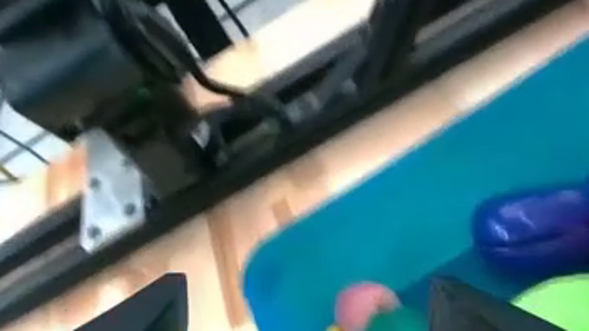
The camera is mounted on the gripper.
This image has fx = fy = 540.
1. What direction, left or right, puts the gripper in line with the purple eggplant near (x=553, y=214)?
right
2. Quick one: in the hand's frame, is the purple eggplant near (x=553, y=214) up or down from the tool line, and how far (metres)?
down by 0.025 meters
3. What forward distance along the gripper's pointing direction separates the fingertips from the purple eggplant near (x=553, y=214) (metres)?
0.110 meters
